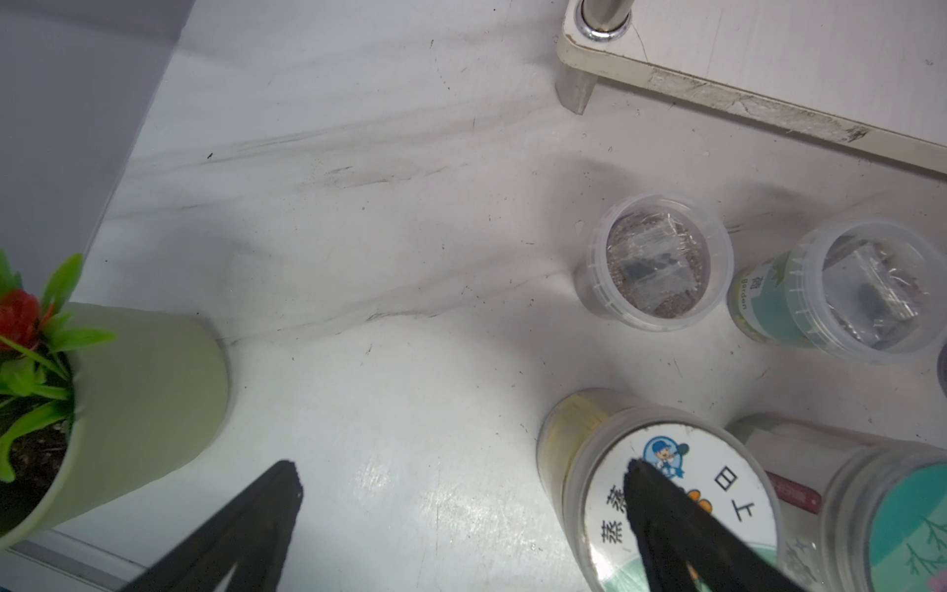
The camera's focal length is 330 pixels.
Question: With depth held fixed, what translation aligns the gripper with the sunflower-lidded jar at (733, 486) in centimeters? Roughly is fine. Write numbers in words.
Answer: eleven centimetres to the right and four centimetres down

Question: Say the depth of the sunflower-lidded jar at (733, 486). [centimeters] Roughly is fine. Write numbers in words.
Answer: thirteen centimetres

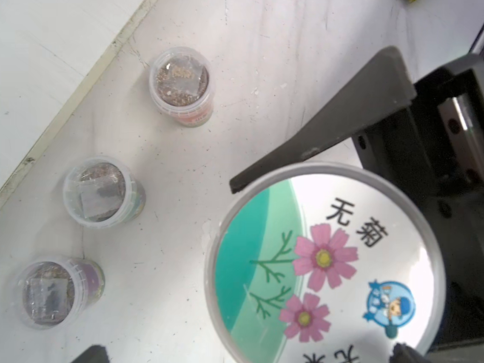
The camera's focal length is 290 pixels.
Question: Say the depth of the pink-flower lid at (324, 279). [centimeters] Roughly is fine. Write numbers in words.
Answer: ten centimetres

